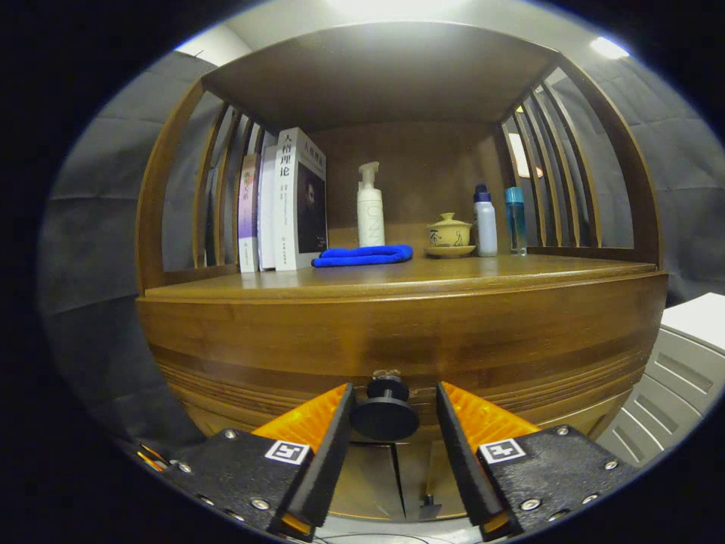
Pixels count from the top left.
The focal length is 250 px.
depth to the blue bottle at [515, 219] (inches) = 14.9
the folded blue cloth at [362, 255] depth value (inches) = 14.3
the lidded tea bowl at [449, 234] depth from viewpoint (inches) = 14.6
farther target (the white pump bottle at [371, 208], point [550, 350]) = white pump bottle at [371, 208]
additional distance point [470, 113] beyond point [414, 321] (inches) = 9.8
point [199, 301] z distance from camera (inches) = 7.0
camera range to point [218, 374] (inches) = 7.0
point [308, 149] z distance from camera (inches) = 15.3
